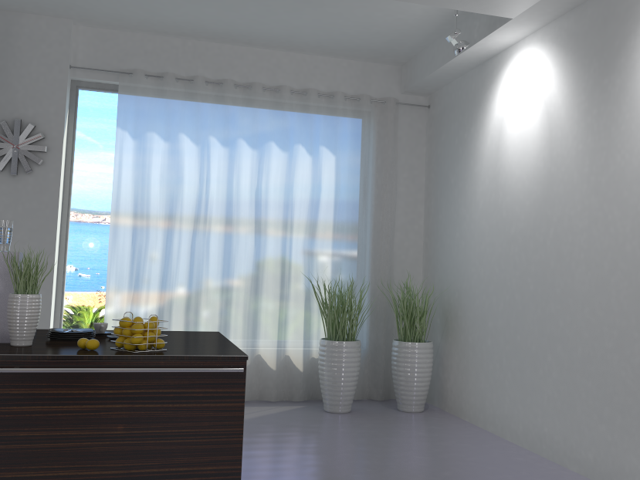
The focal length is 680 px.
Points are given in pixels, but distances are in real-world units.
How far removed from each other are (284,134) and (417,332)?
2329 mm

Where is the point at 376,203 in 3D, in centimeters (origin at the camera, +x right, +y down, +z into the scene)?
(58, -38, 707)

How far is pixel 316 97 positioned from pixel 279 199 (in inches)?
43.7

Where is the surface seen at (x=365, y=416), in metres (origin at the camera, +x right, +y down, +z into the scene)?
(0.41, 1.58, 6.16)

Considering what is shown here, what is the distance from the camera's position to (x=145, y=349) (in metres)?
3.26

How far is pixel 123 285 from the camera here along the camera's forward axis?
6.38 metres

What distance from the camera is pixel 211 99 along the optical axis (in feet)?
22.0

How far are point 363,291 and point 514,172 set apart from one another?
6.32 feet

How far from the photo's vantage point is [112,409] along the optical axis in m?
3.08

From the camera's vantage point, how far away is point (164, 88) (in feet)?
21.4

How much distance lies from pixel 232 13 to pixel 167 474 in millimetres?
4161

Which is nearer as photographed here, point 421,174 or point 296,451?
point 296,451

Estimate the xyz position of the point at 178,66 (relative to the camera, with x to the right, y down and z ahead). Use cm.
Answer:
(-138, -169, 667)

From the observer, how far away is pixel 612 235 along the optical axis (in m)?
4.29

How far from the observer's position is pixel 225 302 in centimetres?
661

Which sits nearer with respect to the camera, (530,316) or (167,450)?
(167,450)

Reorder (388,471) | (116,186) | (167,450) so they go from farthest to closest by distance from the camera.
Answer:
(116,186) > (388,471) > (167,450)

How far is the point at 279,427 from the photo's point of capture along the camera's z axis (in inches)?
220

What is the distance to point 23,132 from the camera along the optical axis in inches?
240

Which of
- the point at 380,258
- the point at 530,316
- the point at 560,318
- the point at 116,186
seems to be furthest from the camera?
the point at 380,258

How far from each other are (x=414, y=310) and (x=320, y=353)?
978 mm

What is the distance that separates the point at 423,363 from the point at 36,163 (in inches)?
155
